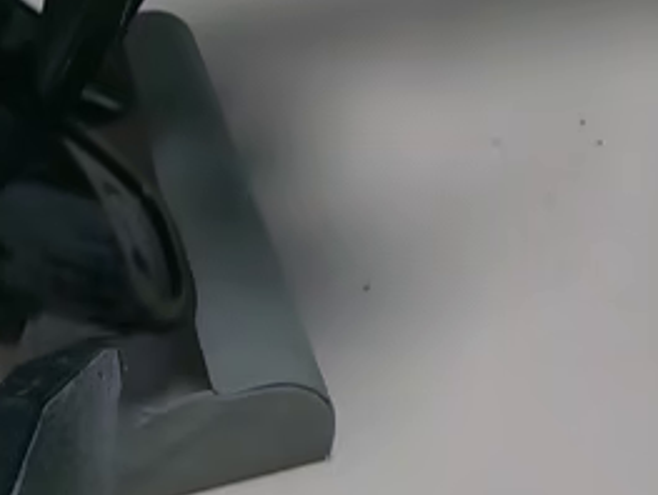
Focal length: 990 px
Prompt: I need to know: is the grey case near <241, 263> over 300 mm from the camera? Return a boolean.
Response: False

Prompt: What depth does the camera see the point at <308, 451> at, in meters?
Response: Approximately 0.189 m.

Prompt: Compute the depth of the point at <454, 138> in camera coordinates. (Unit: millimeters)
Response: 273 mm from the camera.

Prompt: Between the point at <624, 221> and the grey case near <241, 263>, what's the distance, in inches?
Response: I'd say 3.9 in.

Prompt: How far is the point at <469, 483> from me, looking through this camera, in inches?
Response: 7.3 in or so.

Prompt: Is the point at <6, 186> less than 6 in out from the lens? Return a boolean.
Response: False

